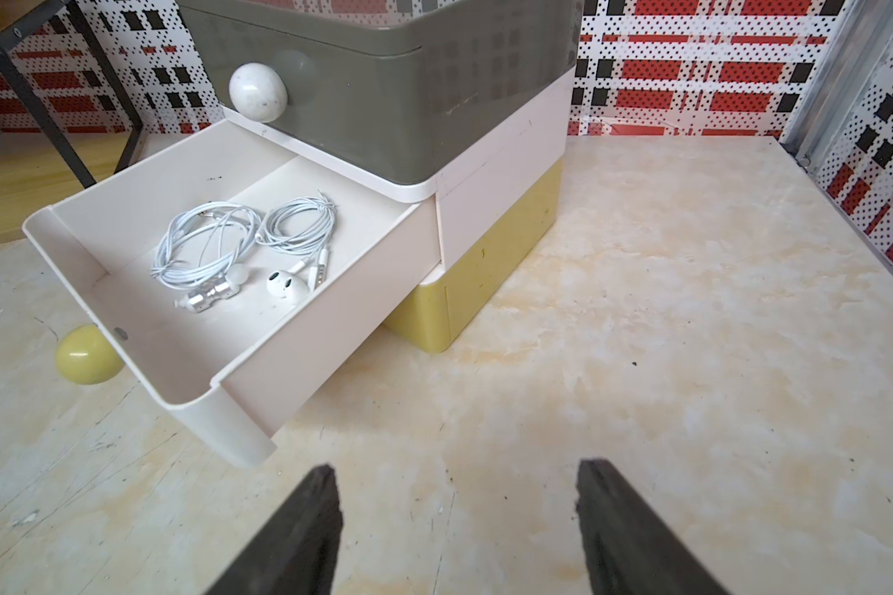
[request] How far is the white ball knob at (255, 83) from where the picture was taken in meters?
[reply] 0.217 m
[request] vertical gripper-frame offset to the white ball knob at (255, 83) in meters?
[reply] up 0.071 m
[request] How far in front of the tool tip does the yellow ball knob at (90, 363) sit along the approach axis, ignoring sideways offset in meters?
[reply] 0.096 m
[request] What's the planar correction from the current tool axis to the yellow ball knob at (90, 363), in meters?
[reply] left 0.184 m / down 0.044 m
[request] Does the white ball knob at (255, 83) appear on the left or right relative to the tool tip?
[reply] left
